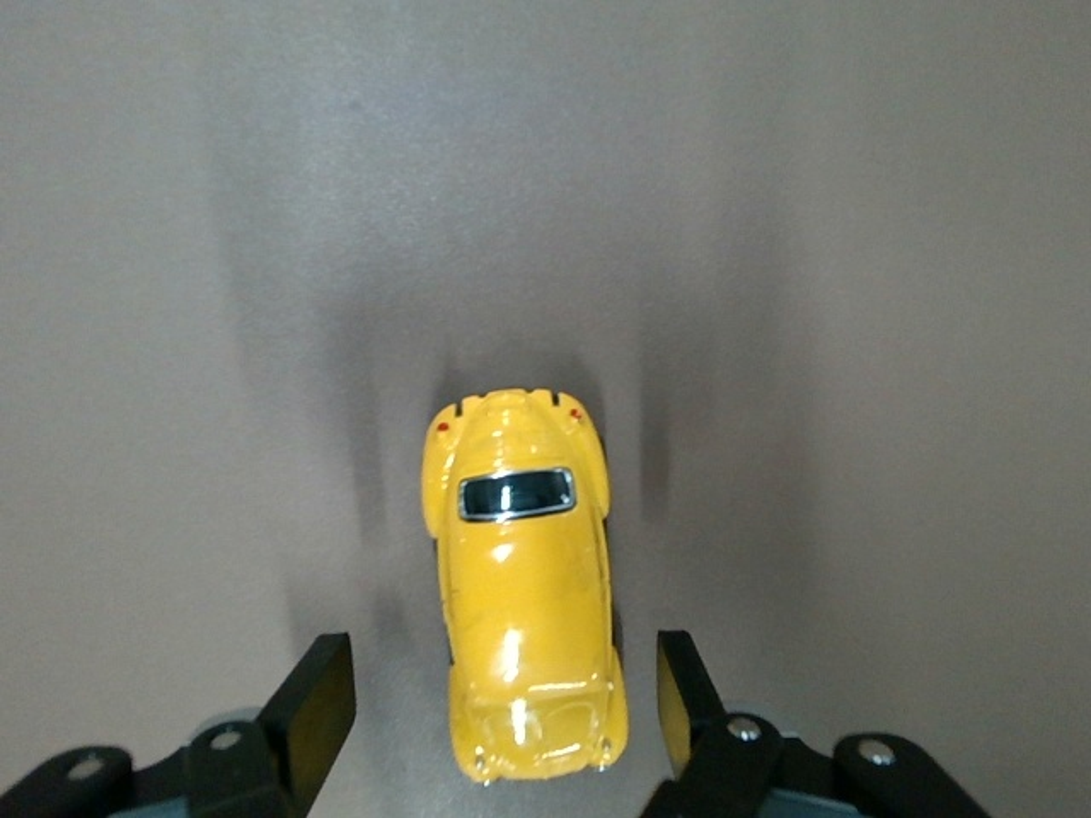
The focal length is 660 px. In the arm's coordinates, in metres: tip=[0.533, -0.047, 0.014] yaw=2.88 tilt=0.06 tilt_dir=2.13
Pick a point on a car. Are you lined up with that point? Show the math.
Car: pixel (520, 605)
Spot straight below the gripper: (506, 651)
Offset right in the picture ≈ 0.004 m
Offset up in the picture ≈ 0.018 m
Picture right, in the arm's axes = (cos(yaw), sin(yaw)) = (cos(2.88), sin(2.88)) = (-0.966, 0.259)
Picture up, in the arm's axes = (-sin(yaw), cos(yaw)) = (-0.259, -0.966)
Move = offset right × picture right + offset up × picture up = 0.004 × (-0.966, 0.259) + 0.018 × (-0.259, -0.966) = (-0.009, -0.016) m
New position = tip + move = (0.533, -0.047) + (-0.009, -0.016) = (0.524, -0.063) m
Length of the move = √((-0.009)² + (-0.016)²) = 0.018 m
Lined up (within 0.02 m)? 0.018 < 0.02, so yes
